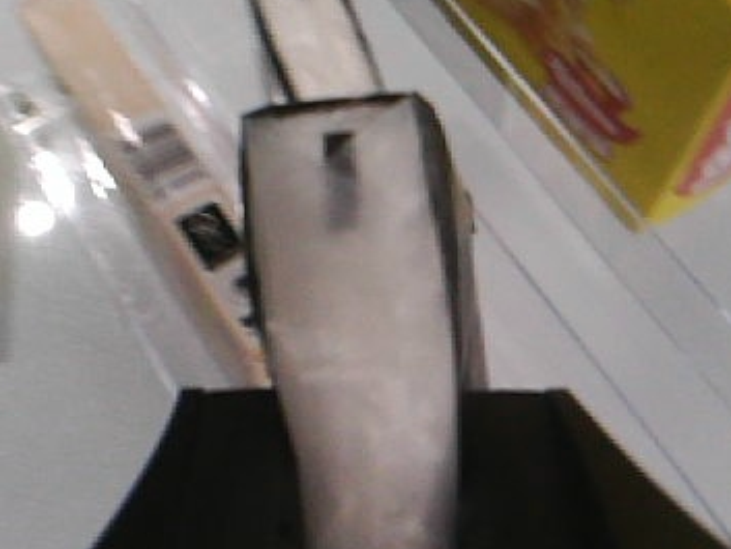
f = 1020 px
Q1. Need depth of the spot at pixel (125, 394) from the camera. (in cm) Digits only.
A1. 39

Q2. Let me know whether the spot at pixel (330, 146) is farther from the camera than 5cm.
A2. Yes.

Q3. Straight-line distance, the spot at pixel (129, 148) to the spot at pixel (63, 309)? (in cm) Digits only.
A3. 10

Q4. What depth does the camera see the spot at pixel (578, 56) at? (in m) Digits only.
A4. 0.23

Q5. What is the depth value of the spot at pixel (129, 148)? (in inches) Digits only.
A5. 13

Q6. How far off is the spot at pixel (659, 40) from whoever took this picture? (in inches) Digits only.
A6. 8

